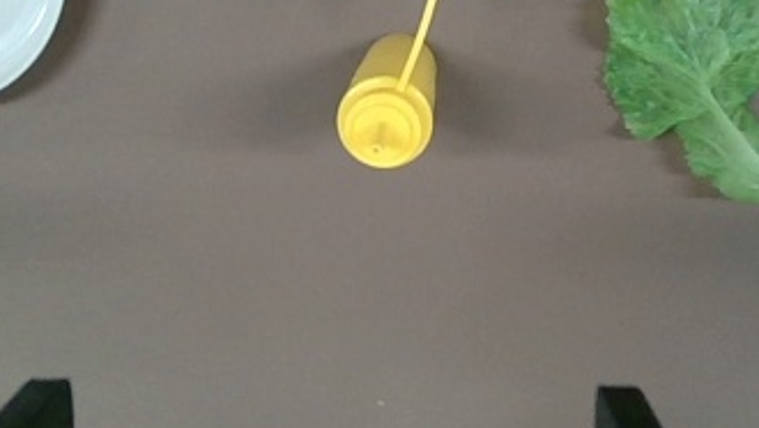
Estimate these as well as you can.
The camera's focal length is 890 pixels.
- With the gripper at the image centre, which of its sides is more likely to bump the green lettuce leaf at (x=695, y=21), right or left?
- Right
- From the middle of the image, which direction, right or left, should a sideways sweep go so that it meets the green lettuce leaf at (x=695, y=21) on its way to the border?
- Right
